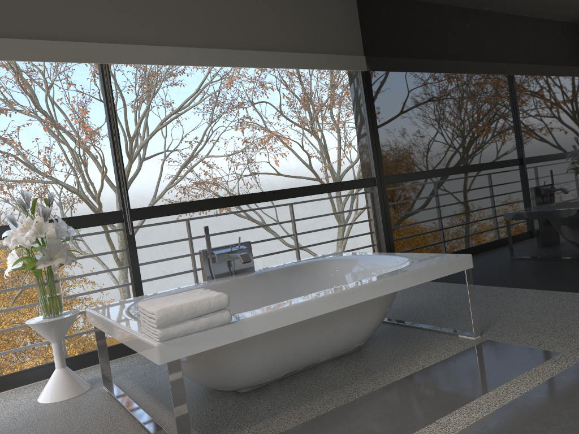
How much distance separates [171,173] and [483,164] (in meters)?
3.21

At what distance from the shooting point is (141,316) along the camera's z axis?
85.0 inches

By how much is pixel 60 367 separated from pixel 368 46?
4004 mm

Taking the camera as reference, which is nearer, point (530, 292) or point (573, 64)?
point (573, 64)

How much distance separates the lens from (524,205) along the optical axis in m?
3.94

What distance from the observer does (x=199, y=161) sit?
1639 centimetres

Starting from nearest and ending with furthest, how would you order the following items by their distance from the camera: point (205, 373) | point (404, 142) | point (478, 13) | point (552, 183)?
point (205, 373), point (552, 183), point (478, 13), point (404, 142)

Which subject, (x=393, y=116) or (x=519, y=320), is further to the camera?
(x=393, y=116)

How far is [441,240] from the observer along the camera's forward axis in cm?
467

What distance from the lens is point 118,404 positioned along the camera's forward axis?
9.07 feet

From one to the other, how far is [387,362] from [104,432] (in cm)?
151

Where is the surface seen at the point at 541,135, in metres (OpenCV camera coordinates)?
(1.89, -0.57, 3.75)

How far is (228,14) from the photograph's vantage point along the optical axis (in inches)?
171

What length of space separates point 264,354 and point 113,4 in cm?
289

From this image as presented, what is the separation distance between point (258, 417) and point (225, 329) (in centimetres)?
53

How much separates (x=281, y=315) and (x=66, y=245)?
1.52 metres

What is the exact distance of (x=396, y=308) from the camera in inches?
157

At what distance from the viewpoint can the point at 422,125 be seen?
467 cm

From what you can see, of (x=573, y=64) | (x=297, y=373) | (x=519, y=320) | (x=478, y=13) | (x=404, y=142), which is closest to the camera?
(x=297, y=373)

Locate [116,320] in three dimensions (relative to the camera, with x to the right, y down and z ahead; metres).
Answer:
(-0.87, 0.55, 2.53)

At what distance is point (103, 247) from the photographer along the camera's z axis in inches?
201

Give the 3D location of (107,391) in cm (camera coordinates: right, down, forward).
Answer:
(-109, 108, 299)

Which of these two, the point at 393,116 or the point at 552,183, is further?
the point at 393,116
